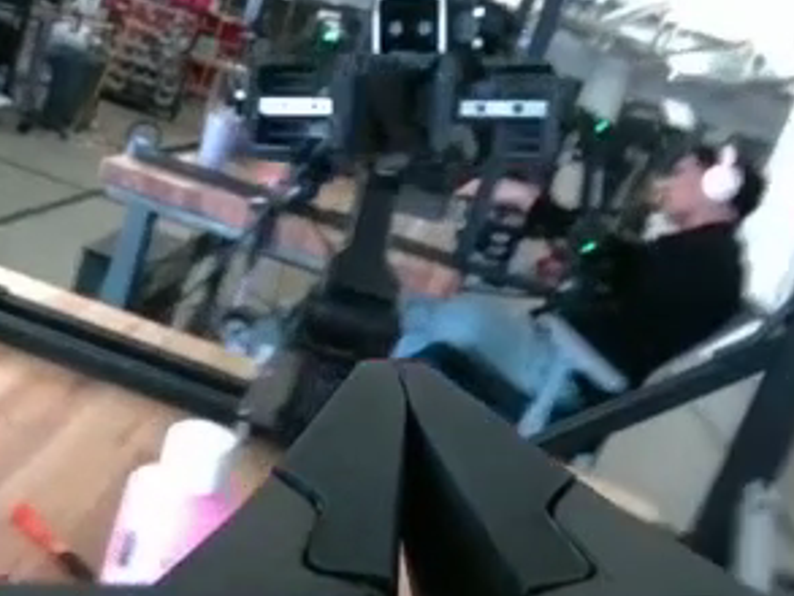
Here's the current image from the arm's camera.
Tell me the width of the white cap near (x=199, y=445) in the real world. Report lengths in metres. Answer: 0.028
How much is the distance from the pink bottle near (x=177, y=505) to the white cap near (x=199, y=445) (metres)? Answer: 0.026
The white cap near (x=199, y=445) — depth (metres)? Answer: 0.378
